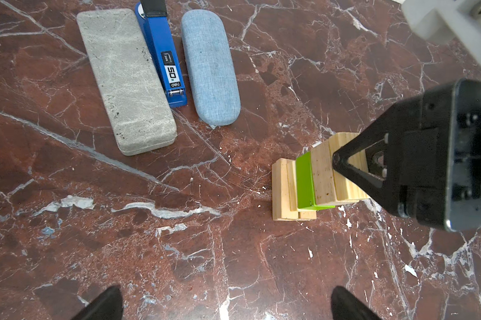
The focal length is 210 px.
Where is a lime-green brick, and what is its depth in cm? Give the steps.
Position in the image: (306, 182)
Edge pixels: (295, 161), (317, 210)
Size in the image = sqrt((317 - 295)**2 + (210 - 161)**2) = 54 px
Actual size ~ 6.3 cm
Distance = focal length * actual size / size in the image = 210 * 6.3 / 54 = 24.5 cm
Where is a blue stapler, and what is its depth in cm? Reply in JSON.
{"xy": [163, 59], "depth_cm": 24.6}
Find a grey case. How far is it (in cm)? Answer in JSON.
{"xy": [126, 82], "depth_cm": 23.5}
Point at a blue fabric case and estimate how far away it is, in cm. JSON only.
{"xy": [211, 65], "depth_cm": 26.6}
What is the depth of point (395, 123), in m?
0.12
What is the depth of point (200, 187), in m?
0.27
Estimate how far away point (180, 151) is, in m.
0.27
